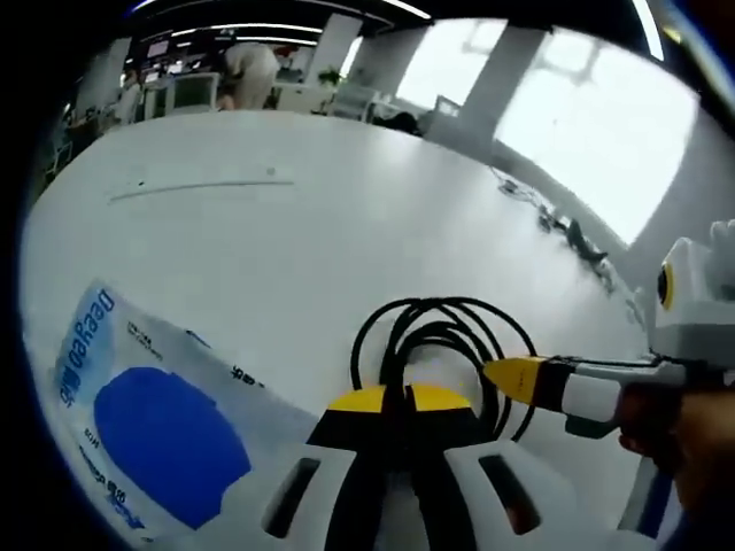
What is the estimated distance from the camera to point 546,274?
365 mm

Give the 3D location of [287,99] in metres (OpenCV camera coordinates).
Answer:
(-1.177, -2.086, 2.004)

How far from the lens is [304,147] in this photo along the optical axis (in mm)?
383

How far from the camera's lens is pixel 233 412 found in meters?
0.086

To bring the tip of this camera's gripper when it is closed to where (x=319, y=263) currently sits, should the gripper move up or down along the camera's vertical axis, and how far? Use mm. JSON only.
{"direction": "up", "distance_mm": 66}

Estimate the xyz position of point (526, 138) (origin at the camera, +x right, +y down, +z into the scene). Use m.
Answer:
(1.328, -1.411, 1.806)

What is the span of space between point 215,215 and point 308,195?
11.4 cm

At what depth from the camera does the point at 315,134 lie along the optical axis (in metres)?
0.467

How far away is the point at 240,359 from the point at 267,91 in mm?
2585

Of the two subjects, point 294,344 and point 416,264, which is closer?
point 294,344

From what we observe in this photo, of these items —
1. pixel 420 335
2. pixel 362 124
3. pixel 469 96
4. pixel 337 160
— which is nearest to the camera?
pixel 420 335

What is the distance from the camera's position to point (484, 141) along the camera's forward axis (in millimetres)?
1163

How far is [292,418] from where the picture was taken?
97mm

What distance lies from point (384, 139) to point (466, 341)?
66.2 cm

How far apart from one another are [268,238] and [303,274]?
54mm

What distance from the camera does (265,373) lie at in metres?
0.119

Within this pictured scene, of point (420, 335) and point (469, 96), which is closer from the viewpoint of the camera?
point (420, 335)

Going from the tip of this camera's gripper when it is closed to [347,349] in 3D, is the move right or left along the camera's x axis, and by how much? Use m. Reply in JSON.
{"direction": "left", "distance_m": 0.025}

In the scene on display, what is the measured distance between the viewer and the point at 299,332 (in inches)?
5.74

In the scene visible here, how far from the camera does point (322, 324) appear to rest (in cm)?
15.6

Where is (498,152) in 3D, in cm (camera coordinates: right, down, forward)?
(112.8, -136.0, 210.1)

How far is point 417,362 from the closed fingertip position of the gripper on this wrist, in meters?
0.043

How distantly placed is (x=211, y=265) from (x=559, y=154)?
2451mm

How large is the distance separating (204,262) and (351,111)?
3.129 metres

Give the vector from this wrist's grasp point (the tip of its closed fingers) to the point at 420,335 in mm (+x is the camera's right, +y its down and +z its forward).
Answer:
(23, -14, 39)

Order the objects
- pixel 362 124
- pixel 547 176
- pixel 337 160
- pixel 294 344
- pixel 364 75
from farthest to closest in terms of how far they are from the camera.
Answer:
pixel 364 75, pixel 547 176, pixel 362 124, pixel 337 160, pixel 294 344

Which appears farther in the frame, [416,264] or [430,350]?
[416,264]
